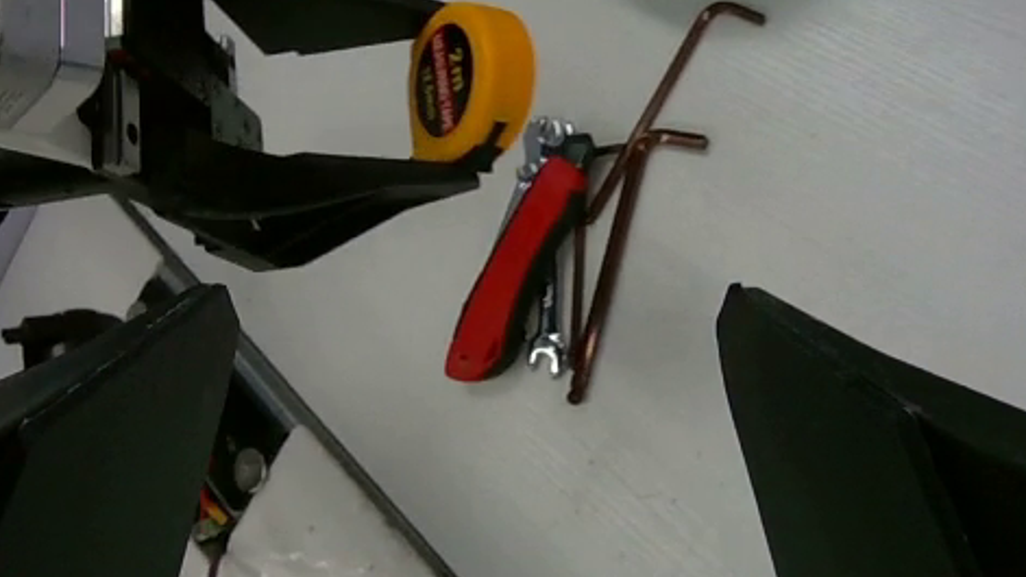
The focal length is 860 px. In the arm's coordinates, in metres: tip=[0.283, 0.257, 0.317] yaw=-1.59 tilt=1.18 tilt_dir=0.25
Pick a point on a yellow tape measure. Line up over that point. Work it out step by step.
Yellow tape measure: at (471, 81)
Where the gripper would land: (842, 363)
Gap right in the image ~ -0.067 m
Gap up in the image ~ 0.087 m
Image right, in the arm's axes = (cos(yaw), sin(yaw)) = (cos(-1.59), sin(-1.59)) = (-0.019, -1.000)
Image up, in the arm's axes = (-sin(yaw), cos(yaw)) = (1.000, -0.019)
Move = gap right * image right + gap up * image up = -0.067 * (-0.019, -1.000) + 0.087 * (1.000, -0.019) = (0.088, 0.065) m
Target = tip + move = (0.283, 0.257) + (0.088, 0.065) = (0.371, 0.322) m
Distance to move = sqrt(0.088**2 + 0.065**2) = 0.109 m
Lined up before moving (within 0.02 m)? 0.109 >= 0.02, so no
